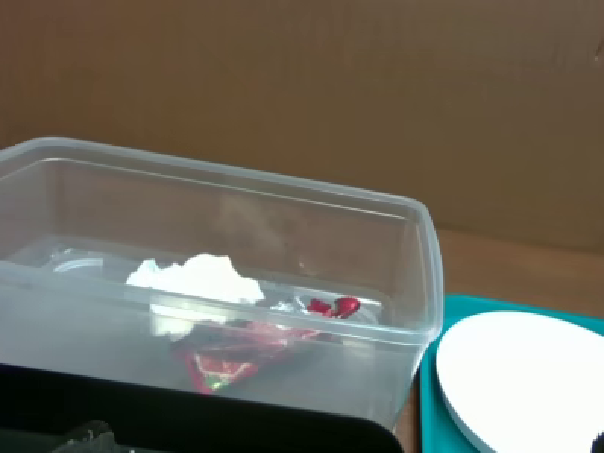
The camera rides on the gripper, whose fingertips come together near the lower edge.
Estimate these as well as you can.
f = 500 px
| side offset from the jaws to the small plate at [545, 385] | right: 14.4 cm |
| forward end effector travel left to the small plate at [545, 385] | 23.0 cm |
